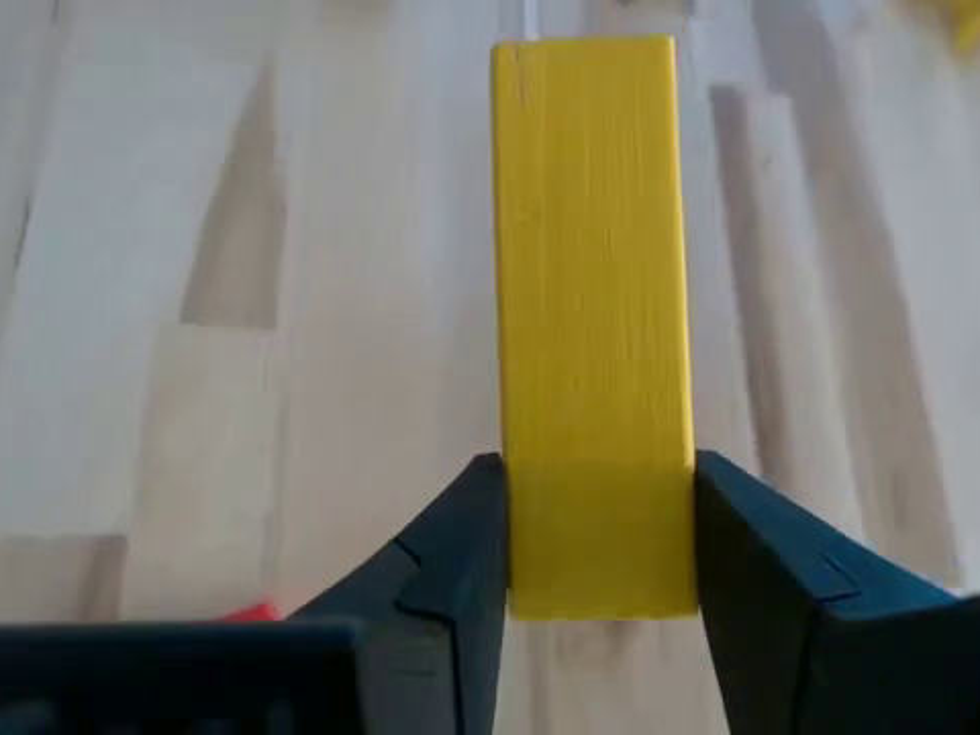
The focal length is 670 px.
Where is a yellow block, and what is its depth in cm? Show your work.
Position in the image: (584, 92)
Endpoints: (584, 39), (604, 617)
Apparent size = sqrt((604 - 584)^2 + (617 - 39)^2) = 578 px
True size ≈ 9.0 cm
Depth = focal length * true size / apparent size = 670 * 9.0 / 578 = 10.4 cm
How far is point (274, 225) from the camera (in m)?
0.24
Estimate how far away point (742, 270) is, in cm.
28.8
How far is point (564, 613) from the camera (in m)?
0.10
